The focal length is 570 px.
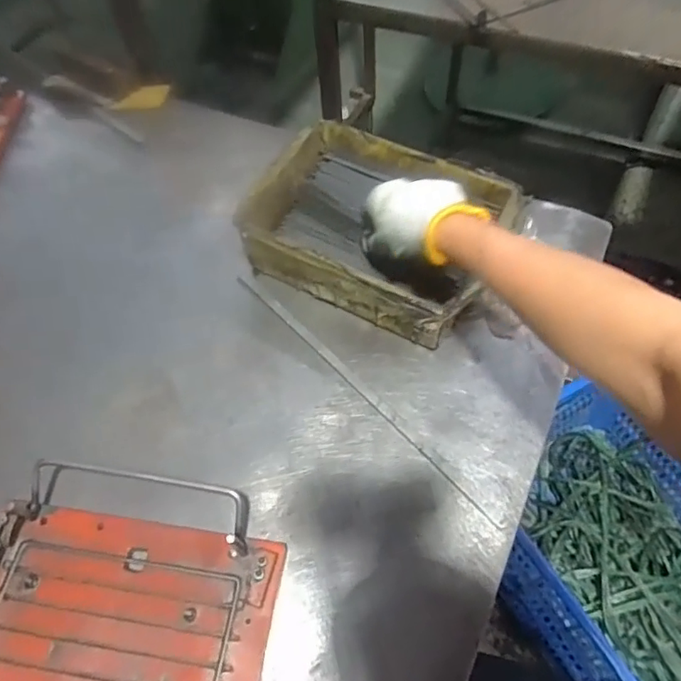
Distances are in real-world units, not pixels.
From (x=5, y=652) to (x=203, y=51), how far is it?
1.770 m

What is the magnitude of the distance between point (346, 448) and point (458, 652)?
0.594 feet

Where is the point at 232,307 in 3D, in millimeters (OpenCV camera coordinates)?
(-111, -34, 587)

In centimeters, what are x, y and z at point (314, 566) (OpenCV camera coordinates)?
(-2.1, 18.1, 45.8)

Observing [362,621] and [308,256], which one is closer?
[362,621]

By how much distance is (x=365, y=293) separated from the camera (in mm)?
537

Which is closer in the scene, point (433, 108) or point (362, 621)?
point (362, 621)

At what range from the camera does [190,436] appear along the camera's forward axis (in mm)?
517

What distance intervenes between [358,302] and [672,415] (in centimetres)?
30.2

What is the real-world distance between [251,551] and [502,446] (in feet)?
0.768

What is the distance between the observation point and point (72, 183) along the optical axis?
2.289 ft

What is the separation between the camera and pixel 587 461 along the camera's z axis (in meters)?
1.154

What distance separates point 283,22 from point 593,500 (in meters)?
1.623

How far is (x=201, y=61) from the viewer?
70.33 inches

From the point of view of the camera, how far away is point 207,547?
1.520ft

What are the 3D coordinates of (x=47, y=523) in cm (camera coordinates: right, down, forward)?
(-24.2, 15.1, 47.0)

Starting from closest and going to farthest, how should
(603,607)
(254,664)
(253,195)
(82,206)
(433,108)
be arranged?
(254,664) → (253,195) → (82,206) → (603,607) → (433,108)

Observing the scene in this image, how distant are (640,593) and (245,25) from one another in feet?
5.962

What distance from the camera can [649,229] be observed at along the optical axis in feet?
4.889

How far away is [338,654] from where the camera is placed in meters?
0.430

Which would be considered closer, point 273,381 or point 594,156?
point 273,381

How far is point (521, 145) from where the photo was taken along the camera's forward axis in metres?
1.588

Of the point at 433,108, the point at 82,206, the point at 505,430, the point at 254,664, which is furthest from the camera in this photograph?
the point at 433,108
